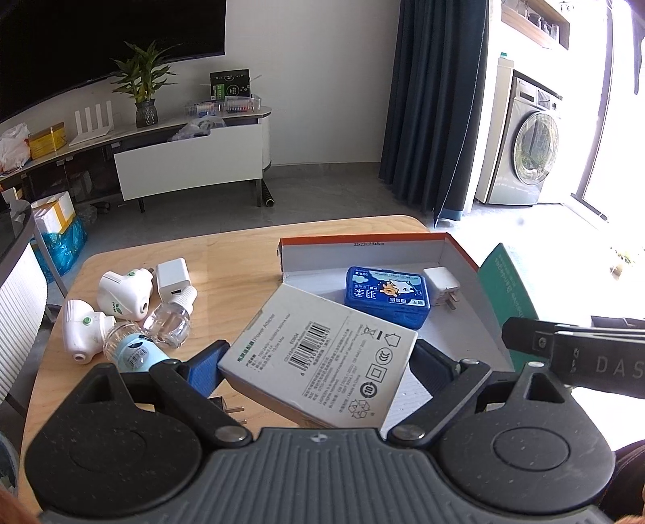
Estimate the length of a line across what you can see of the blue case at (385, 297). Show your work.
True size ≈ 8.7 cm
Edge pixels: (345, 291), (431, 304)
Size in the image = √((431 − 345)² + (304 − 291)²) = 87 px
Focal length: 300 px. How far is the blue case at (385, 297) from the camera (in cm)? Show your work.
Distance = focal length × true size ÷ size in the image = 300 × 8.7 ÷ 87 = 30.0 cm
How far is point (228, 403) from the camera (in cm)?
23.0
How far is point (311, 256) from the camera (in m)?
0.36
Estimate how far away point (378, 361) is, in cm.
11.9
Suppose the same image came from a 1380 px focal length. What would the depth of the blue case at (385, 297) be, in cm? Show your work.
Distance = focal length × true size ÷ size in the image = 1380 × 8.7 ÷ 87 = 138.0 cm
